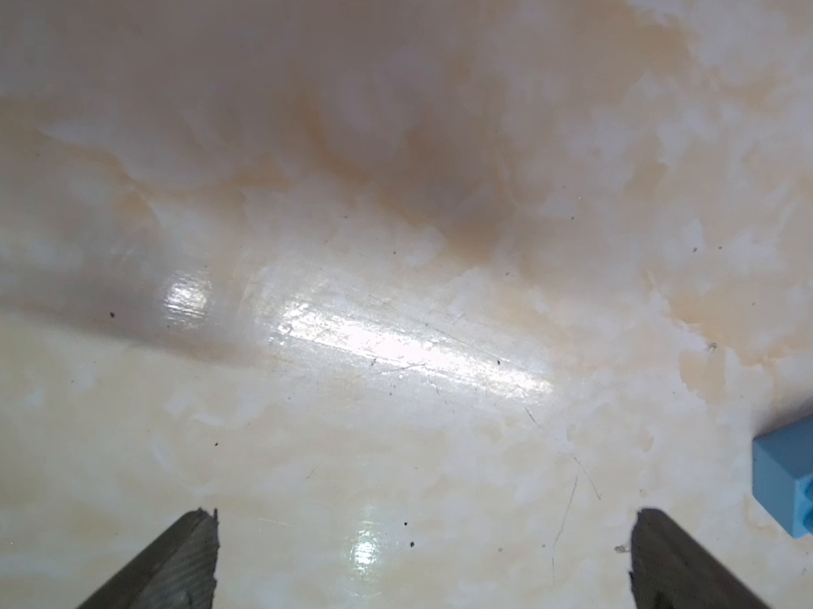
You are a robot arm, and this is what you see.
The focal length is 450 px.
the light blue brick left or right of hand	Right.
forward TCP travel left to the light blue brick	5.4 centimetres.
